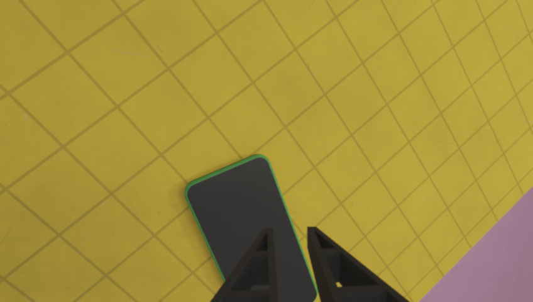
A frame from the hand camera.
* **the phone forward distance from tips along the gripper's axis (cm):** 9.5
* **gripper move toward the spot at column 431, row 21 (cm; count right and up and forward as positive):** [14.6, 12.5, 16.5]
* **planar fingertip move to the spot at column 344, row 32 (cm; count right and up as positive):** [5.9, 11.1]
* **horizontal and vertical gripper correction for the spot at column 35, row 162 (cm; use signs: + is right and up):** [-16.8, 1.5]
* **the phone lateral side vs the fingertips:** left
